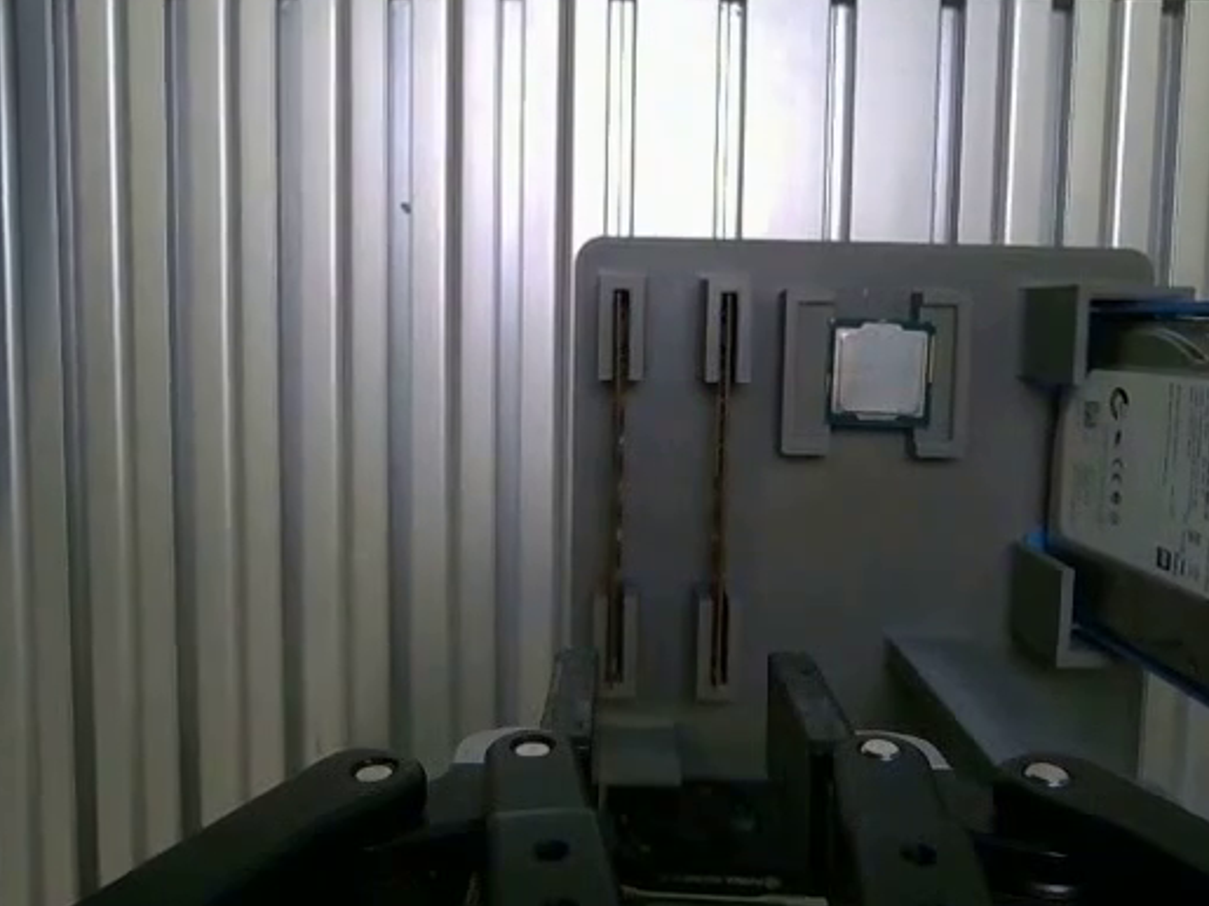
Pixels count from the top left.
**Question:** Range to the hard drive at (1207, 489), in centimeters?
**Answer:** 24.6 centimeters

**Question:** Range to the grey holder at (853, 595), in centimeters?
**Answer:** 33.6 centimeters

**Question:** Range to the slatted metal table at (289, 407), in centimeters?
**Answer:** 33.6 centimeters

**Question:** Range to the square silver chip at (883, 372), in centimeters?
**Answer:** 31.8 centimeters

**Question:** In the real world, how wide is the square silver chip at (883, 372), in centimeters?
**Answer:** 3.3 centimeters

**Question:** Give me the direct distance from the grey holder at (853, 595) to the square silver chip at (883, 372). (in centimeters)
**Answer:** 8.2 centimeters

